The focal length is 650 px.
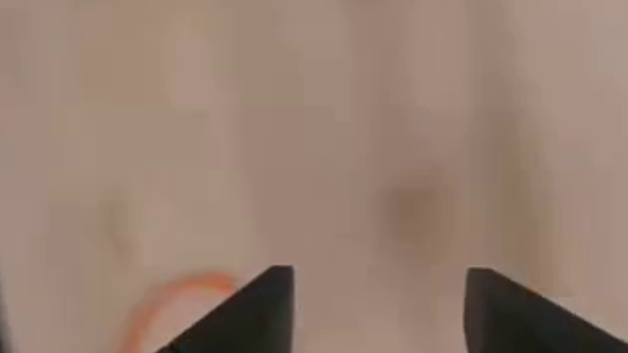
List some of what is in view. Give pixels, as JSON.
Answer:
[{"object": "orange rubber band", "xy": [166, 316]}]

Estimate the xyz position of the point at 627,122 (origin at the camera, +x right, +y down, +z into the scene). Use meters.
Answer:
(0.102, -0.017, 0.207)

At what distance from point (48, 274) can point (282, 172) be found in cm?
9.6

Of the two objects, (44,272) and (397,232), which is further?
(44,272)

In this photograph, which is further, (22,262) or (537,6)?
(22,262)

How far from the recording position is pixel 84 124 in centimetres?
23.5

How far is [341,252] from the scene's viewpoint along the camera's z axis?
0.224 m

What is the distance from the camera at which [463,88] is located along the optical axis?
8.45 inches

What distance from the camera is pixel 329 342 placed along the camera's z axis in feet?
0.744

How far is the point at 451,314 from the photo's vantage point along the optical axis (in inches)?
8.65

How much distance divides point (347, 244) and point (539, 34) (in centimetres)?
9.4

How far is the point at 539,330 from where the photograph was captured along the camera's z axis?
0.262 feet

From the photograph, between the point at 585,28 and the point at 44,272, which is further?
the point at 44,272

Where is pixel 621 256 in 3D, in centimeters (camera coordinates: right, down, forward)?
(10.2, 2.6, 21.0)

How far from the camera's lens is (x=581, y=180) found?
0.211 metres

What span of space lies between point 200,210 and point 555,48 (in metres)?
0.132

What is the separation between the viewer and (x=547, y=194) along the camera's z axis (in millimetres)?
213

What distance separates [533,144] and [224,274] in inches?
4.54
